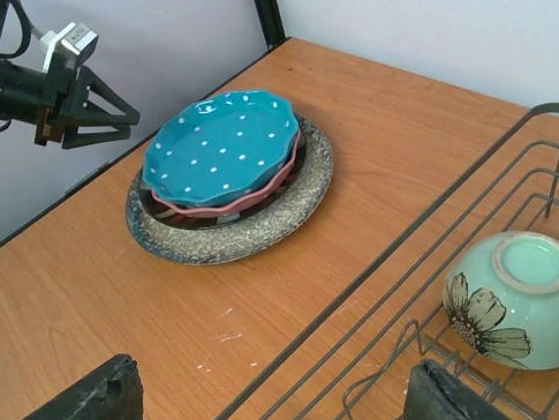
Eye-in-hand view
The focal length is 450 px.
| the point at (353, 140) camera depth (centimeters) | 59.5 |
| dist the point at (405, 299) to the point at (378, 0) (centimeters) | 43.2 |
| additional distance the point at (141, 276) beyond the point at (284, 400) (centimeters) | 17.0 |
